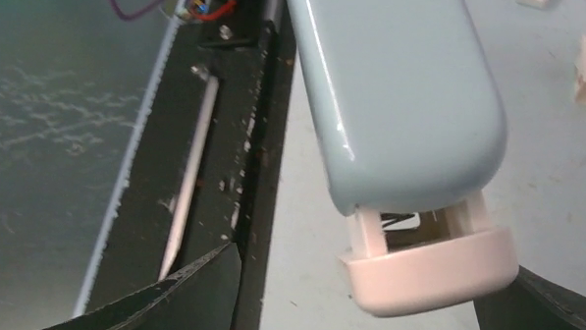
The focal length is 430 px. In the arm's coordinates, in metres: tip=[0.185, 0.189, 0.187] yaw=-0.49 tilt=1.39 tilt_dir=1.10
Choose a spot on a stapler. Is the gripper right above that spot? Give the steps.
Stapler: pixel (407, 111)
Going straight down, the gripper lands at: (353, 257)
Gap right in the picture ≈ 0.020 m
Gap up in the picture ≈ -0.012 m (measured parallel to the ground, though from here the point appears above the landing spot)
Picture right, in the arm's axes = (cos(yaw), sin(yaw)) = (cos(-0.49), sin(-0.49)) = (0.882, -0.471)
Picture up, in the arm's axes = (-sin(yaw), cos(yaw)) = (0.471, 0.882)
Move = gap right · picture right + gap up · picture up = 0.020 · (0.882, -0.471) + (-0.012) · (0.471, 0.882) = (0.012, -0.020) m
Goal = tip + move = (0.185, 0.189) + (0.012, -0.020) = (0.197, 0.169) m
Length of the move = √(0.012² + (-0.020)²) = 0.023 m
Lined up (within 0.02 m)? 0.023 ≥ 0.02, so no
